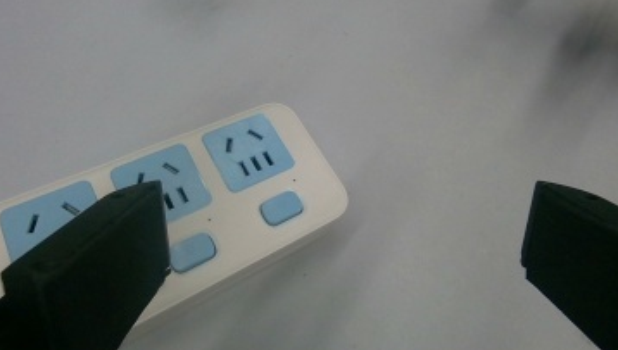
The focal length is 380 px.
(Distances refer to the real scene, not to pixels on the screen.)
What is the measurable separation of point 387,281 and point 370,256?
0.016 metres

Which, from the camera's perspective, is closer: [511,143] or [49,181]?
[49,181]

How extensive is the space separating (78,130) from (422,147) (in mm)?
200

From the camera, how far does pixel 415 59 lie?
0.270m

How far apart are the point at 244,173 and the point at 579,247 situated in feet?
0.429

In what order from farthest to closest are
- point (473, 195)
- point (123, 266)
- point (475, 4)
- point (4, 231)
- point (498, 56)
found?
point (475, 4) > point (498, 56) > point (473, 195) > point (4, 231) > point (123, 266)

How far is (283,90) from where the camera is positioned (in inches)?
9.40

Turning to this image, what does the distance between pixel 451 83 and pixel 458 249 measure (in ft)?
0.402

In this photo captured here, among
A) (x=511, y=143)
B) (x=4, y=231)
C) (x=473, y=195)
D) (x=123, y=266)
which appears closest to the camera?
(x=123, y=266)

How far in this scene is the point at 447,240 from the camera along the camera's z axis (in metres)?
0.209

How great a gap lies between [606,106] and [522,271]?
0.556 feet

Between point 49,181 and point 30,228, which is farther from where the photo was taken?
point 49,181

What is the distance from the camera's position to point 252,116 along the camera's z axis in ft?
0.618

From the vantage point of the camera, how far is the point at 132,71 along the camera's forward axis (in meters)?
0.226

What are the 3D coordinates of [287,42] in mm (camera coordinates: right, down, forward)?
(-15, -92, 258)

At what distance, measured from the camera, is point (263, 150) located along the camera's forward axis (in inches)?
7.11

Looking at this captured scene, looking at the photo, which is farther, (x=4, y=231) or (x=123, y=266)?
(x=4, y=231)

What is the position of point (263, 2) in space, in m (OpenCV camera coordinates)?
(-0.033, -0.126, 0.271)

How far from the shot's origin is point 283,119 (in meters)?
0.191

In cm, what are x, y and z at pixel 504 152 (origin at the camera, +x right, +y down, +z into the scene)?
(12.9, -1.5, 24.5)

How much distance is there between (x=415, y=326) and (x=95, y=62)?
0.234 meters

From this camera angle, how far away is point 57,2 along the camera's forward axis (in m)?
0.241

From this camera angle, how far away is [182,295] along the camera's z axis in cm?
14.7
